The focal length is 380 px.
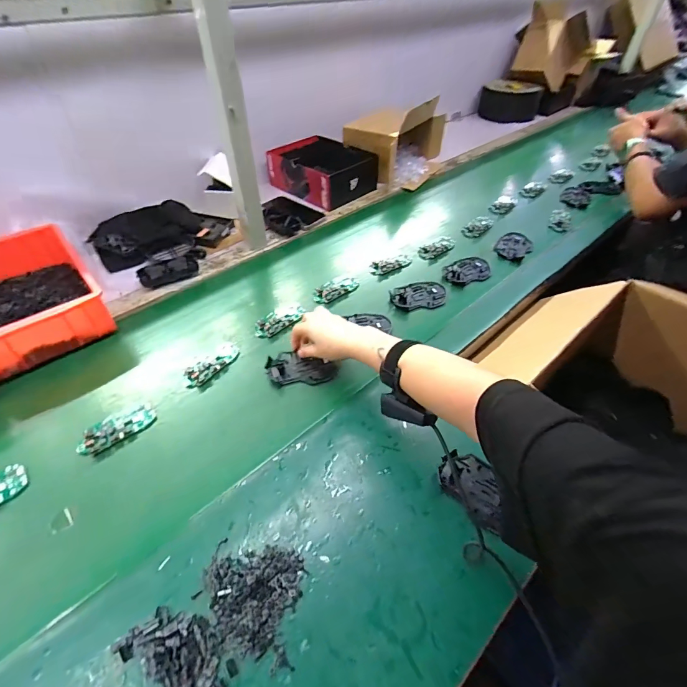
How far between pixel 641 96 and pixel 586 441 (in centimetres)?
224.2

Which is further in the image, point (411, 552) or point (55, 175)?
point (55, 175)

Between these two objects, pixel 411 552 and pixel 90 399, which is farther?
pixel 90 399

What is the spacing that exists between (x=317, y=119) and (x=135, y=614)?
141.6cm

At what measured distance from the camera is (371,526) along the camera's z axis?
44.3 centimetres

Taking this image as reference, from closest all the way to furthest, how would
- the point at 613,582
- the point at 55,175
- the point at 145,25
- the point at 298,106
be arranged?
the point at 613,582 → the point at 145,25 → the point at 55,175 → the point at 298,106

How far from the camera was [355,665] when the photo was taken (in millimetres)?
361

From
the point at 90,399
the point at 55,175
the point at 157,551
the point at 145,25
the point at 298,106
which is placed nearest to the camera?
the point at 157,551

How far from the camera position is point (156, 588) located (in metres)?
0.394

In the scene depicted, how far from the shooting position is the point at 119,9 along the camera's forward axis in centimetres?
67.9

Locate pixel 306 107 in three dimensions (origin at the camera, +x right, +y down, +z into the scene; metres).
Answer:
(-0.128, -0.815, 1.304)

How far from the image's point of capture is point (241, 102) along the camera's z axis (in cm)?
62.1

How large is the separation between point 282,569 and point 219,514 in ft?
0.321

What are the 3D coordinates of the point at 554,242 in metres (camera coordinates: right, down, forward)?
(0.486, -0.233, 0.867)

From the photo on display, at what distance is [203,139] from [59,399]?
62.5 centimetres

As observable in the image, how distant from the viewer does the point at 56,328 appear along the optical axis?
1.893 ft

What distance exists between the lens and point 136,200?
2.812 ft

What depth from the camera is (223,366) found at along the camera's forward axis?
60.3 centimetres

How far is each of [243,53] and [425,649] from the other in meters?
1.558

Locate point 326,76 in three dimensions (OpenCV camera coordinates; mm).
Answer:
(-55, -864, 1219)

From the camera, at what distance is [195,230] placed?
2.734 ft

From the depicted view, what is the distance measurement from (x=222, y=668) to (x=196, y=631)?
0.133 ft

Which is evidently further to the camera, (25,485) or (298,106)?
(298,106)
